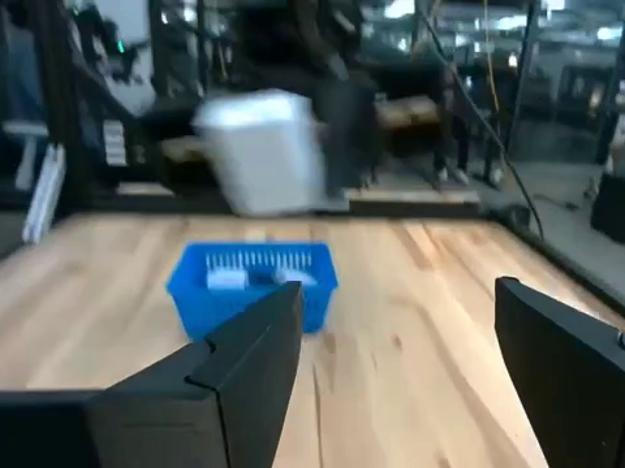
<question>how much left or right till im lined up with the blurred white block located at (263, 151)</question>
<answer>left: 5 centimeters</answer>
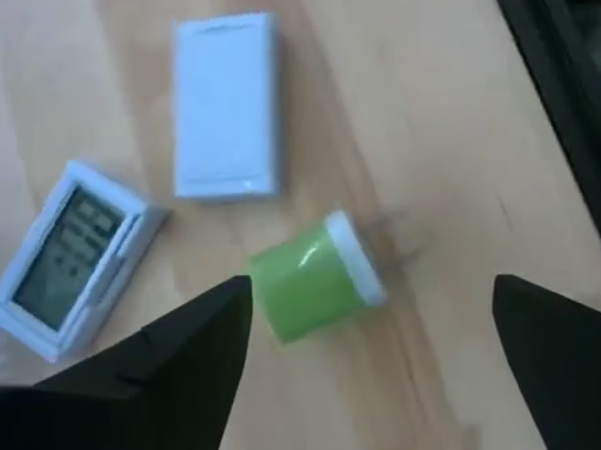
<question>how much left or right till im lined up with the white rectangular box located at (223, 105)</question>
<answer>left: 5 centimeters</answer>
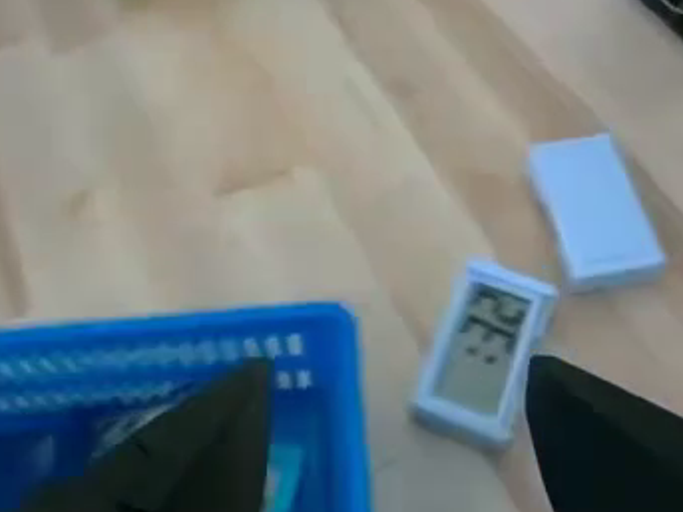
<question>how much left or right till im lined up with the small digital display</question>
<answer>right: 4 centimeters</answer>
